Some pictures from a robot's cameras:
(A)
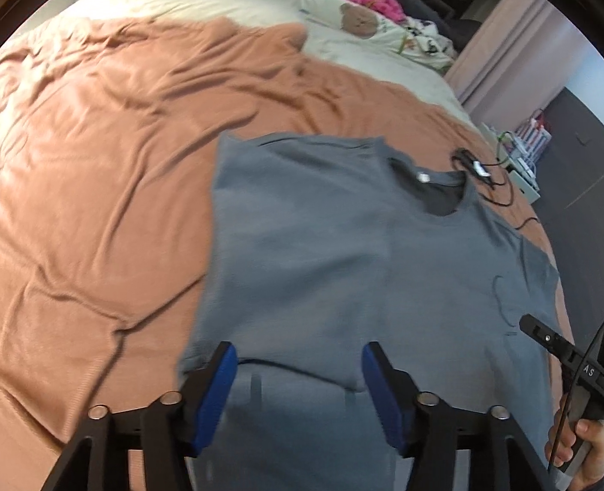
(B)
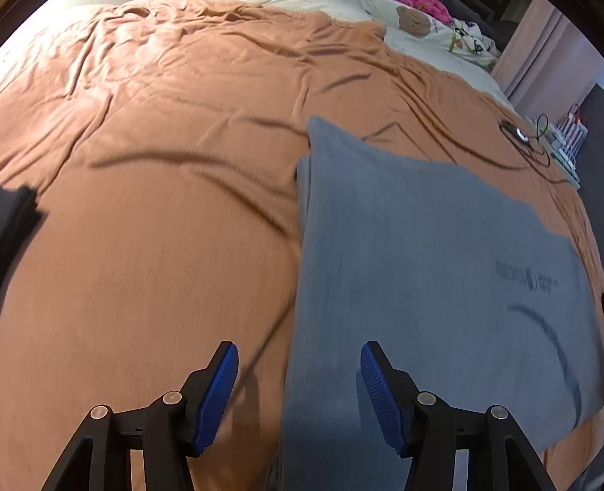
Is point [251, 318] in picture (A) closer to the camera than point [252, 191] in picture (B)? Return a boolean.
true

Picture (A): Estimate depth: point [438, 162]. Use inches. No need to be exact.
roughly 16 inches

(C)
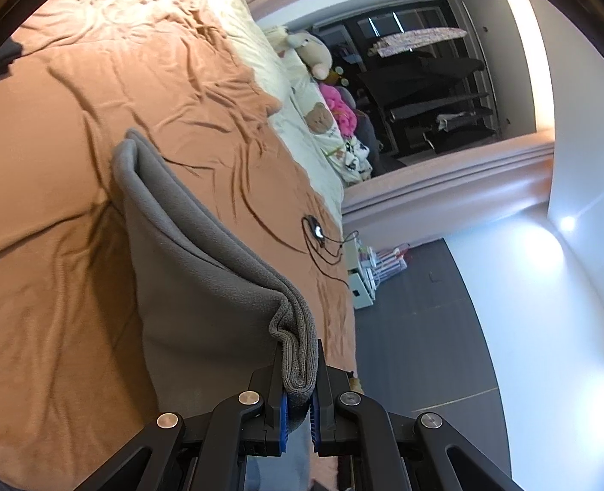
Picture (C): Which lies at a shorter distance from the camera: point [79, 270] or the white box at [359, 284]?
point [79, 270]

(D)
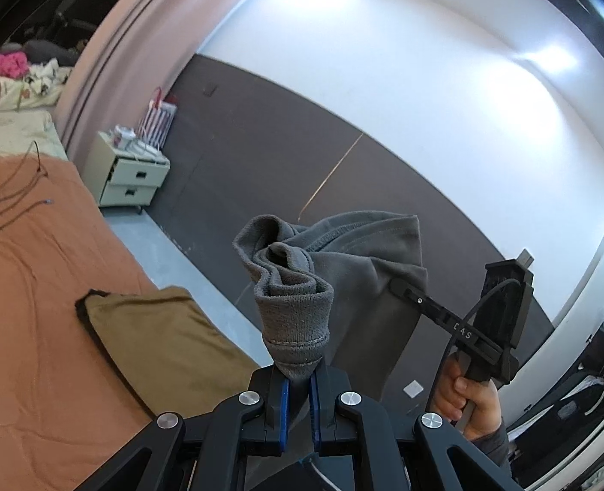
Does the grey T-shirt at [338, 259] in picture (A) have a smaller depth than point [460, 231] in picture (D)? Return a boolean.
true

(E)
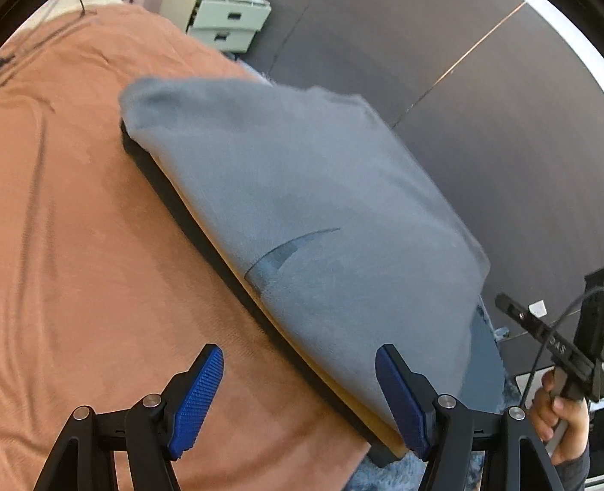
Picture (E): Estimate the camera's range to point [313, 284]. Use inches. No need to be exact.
roughly 6 inches

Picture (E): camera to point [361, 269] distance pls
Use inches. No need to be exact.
roughly 7 inches

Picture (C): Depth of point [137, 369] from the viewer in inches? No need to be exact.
roughly 8 inches

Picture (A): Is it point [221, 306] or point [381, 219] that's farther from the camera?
point [381, 219]

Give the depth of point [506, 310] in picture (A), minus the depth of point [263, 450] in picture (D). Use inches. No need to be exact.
9 inches

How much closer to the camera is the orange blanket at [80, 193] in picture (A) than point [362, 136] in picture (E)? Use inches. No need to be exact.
3 inches

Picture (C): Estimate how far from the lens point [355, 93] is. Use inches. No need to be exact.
roughly 76 inches

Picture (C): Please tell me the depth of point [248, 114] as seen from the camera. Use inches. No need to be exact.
roughly 25 inches

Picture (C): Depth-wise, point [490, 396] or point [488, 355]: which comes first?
point [490, 396]

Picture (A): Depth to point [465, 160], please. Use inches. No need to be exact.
roughly 17 inches

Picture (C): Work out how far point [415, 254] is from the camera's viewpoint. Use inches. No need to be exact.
roughly 81 inches

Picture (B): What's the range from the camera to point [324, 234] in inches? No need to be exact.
roughly 7 inches

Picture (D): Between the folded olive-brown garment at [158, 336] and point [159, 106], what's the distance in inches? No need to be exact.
roughly 57 inches

